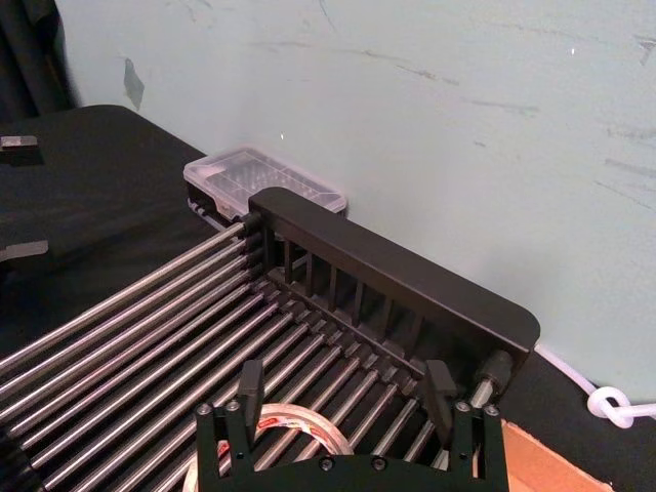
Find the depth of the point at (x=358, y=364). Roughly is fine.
29 cm
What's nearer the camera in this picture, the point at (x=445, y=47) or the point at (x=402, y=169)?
the point at (x=445, y=47)
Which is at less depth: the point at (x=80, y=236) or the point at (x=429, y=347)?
the point at (x=429, y=347)
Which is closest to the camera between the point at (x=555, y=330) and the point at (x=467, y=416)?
the point at (x=467, y=416)
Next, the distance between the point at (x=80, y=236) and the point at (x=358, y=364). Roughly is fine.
31 cm
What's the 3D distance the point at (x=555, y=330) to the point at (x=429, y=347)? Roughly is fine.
11 cm
